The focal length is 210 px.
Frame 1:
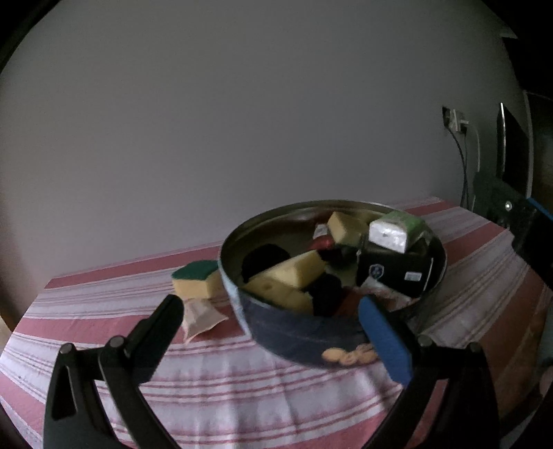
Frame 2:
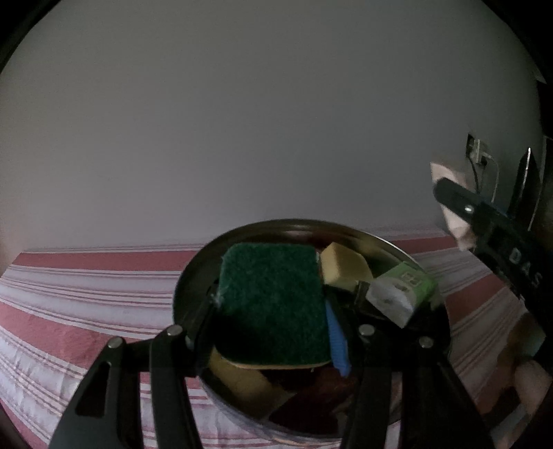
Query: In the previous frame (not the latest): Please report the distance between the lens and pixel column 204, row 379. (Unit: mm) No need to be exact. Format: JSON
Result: {"answer_mm": 149}
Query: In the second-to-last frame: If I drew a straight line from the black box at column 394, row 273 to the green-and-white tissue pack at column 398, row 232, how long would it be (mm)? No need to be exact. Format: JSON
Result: {"answer_mm": 43}
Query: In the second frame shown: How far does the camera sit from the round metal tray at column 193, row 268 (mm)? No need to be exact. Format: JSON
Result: {"answer_mm": 191}
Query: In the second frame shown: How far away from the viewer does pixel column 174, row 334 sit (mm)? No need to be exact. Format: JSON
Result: {"answer_mm": 69}
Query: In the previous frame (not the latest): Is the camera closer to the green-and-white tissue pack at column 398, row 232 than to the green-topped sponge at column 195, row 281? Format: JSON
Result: {"answer": true}
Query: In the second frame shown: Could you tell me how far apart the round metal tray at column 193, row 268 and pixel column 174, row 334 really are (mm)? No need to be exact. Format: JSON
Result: {"answer_mm": 128}
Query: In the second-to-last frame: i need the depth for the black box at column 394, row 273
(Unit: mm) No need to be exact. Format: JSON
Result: {"answer_mm": 195}
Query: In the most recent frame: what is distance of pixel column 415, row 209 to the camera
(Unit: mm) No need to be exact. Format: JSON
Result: {"answer_mm": 411}
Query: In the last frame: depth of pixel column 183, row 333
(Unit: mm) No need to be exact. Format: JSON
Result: {"answer_mm": 70}
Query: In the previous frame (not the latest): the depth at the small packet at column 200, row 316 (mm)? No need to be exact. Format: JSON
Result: {"answer_mm": 200}
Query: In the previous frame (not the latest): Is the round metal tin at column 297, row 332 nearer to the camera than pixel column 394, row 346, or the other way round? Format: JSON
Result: {"answer": "pixel column 394, row 346"}
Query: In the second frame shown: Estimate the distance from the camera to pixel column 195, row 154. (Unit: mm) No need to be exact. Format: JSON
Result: {"answer_mm": 287}
